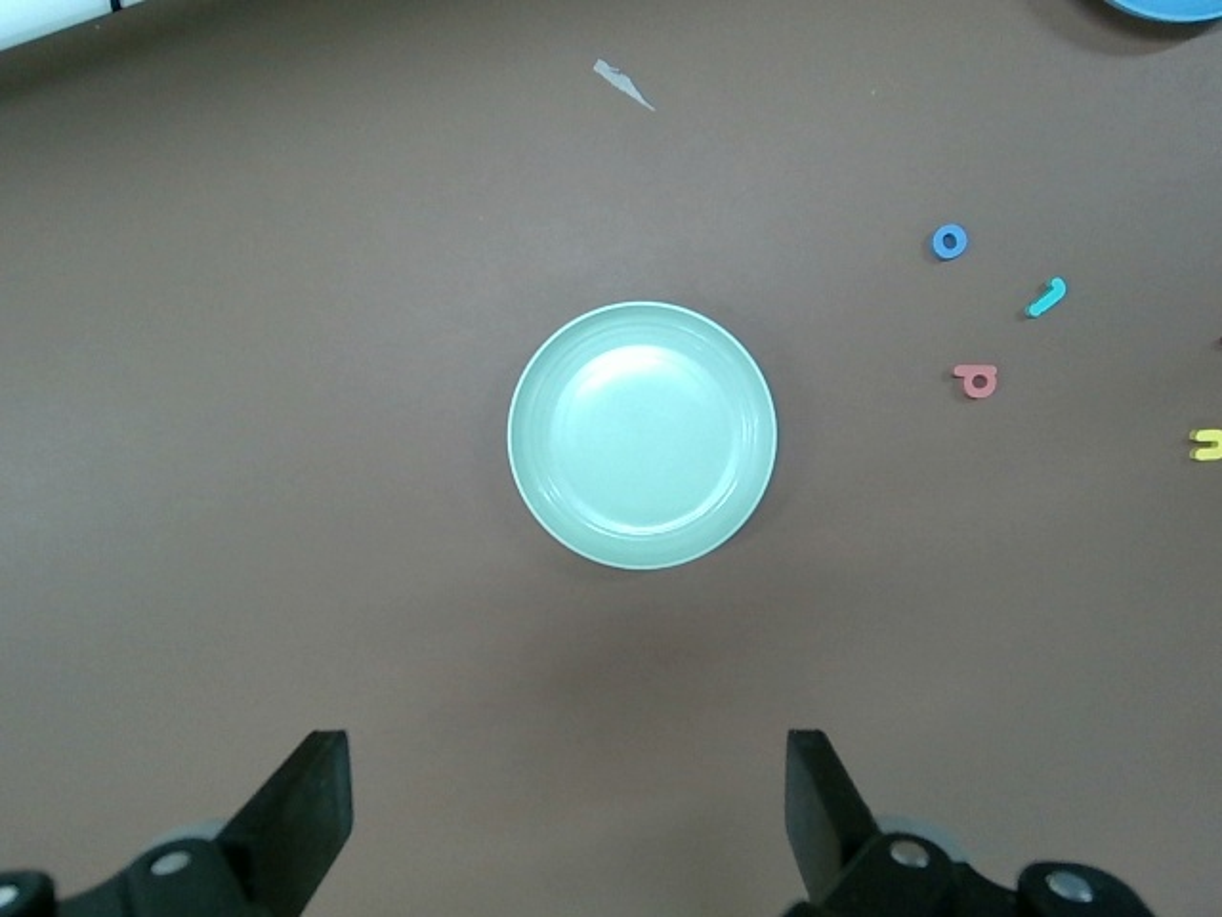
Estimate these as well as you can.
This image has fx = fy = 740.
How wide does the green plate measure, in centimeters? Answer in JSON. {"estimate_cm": 19.9}
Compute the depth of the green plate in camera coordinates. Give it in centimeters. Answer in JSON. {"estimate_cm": 56.2}
